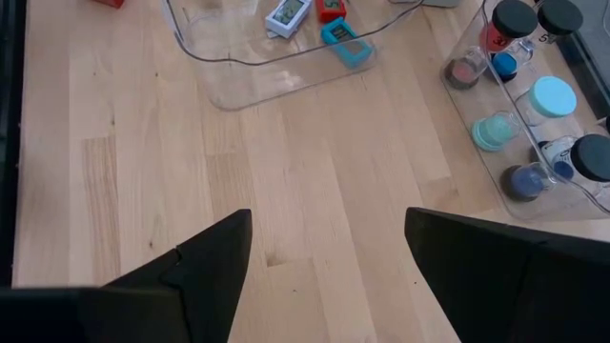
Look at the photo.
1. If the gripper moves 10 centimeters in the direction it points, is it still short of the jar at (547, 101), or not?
yep
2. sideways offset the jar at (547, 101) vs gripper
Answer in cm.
22.5 to the right
